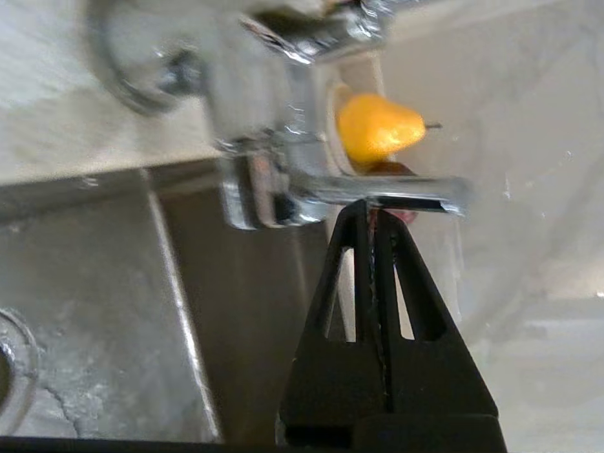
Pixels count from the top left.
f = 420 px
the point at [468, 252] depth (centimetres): 53.2
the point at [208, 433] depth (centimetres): 54.2
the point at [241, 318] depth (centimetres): 51.6
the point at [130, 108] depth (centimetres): 20.4
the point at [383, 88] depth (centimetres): 53.4
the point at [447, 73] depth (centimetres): 50.6
